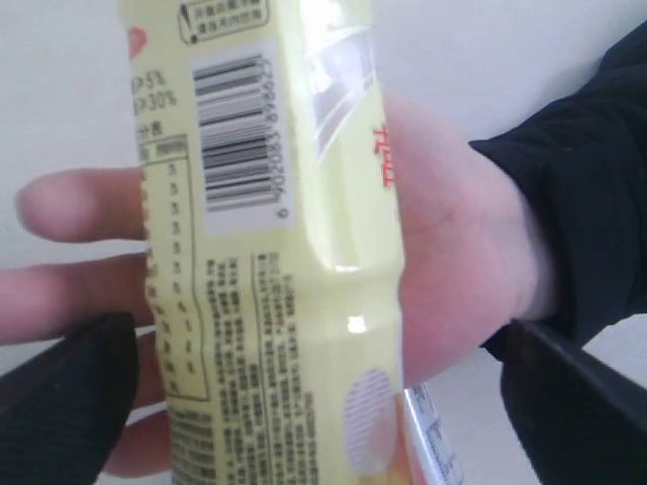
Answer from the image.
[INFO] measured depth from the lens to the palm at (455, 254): 5.1 in.
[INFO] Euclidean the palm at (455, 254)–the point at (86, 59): 8.8 in.
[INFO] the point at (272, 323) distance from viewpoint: 3.2 in.
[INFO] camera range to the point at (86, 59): 10.2 in.
